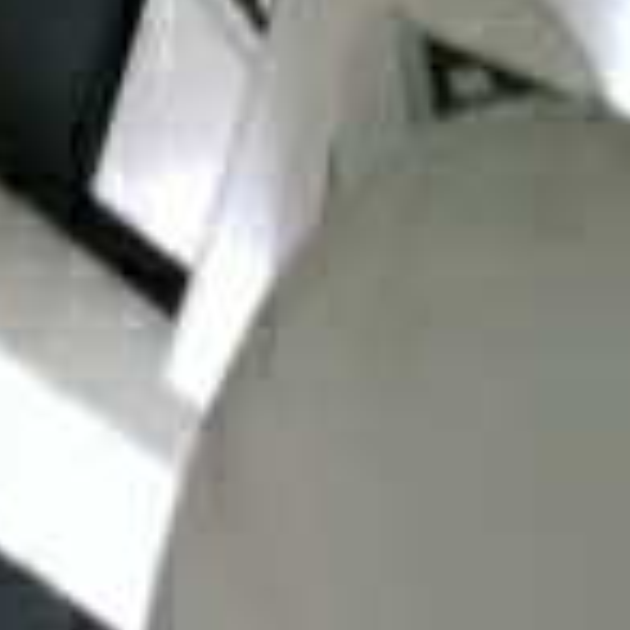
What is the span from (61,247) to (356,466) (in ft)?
0.445

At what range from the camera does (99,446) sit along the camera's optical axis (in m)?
0.171

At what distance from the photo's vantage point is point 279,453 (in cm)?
6.7

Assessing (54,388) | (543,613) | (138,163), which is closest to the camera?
(543,613)

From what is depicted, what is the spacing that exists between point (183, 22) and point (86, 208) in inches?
1.11

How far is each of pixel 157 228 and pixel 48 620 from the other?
0.181ft

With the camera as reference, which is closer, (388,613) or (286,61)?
(388,613)

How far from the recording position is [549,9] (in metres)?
0.121

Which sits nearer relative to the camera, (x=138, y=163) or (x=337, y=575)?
(x=337, y=575)

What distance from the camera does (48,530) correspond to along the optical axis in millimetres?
174

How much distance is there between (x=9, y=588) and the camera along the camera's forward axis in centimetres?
21.5

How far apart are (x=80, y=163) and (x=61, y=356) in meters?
0.028

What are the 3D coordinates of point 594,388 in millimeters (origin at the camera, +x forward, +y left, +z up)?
(60, -17, -3)

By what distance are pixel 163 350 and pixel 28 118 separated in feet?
0.111

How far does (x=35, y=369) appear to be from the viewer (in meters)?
0.169

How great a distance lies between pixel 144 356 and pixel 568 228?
0.421ft

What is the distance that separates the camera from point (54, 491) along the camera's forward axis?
0.566 ft

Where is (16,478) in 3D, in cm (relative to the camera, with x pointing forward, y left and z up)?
(17.2, 4.7, -1.5)

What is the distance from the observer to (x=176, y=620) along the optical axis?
71 millimetres

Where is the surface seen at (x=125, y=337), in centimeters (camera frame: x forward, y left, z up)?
(18.5, 3.3, -0.2)

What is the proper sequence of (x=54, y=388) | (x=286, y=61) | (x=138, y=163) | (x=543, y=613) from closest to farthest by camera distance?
(x=543, y=613) < (x=286, y=61) < (x=54, y=388) < (x=138, y=163)

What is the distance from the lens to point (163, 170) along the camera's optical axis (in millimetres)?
190
